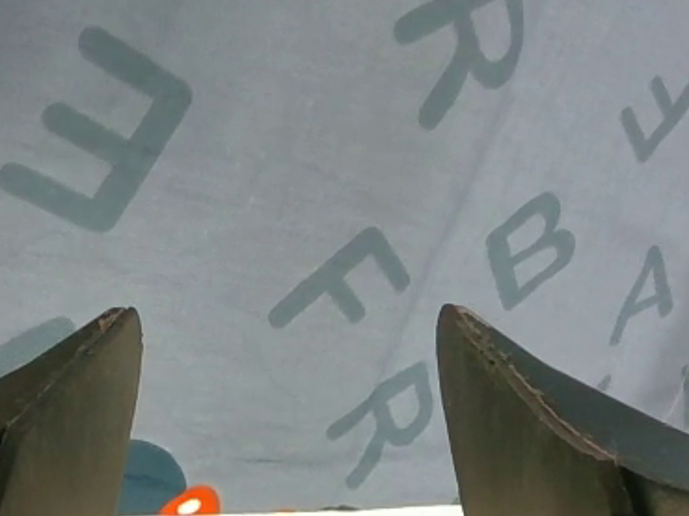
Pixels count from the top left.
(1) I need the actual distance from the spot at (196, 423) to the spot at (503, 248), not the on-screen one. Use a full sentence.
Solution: distance from the spot at (196, 423) to the spot at (503, 248) is roughly 160 mm
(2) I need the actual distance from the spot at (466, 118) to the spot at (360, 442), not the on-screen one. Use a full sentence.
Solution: distance from the spot at (466, 118) to the spot at (360, 442) is roughly 156 mm
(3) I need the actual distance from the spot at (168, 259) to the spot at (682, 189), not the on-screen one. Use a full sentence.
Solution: distance from the spot at (168, 259) to the spot at (682, 189) is roughly 289 mm
